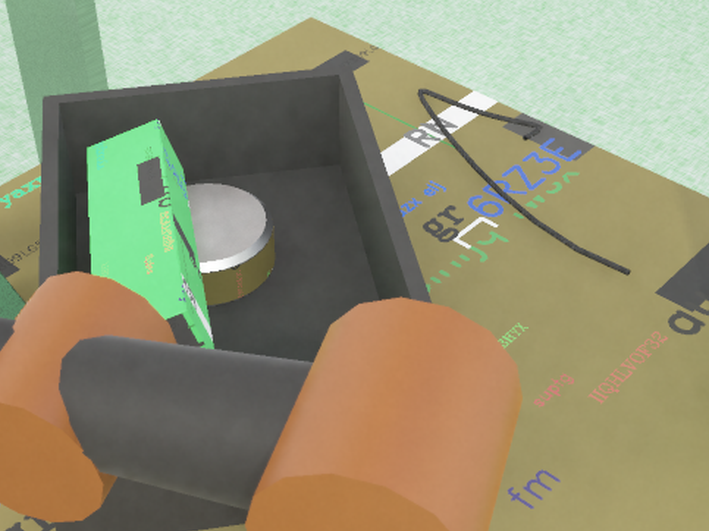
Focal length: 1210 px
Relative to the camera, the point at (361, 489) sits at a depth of 28 centimeters.
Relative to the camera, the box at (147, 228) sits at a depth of 64 centimeters.
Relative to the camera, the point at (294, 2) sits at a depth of 286 centimeters.
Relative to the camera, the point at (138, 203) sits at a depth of 67 centimeters.
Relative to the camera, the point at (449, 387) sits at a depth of 31 centimeters.
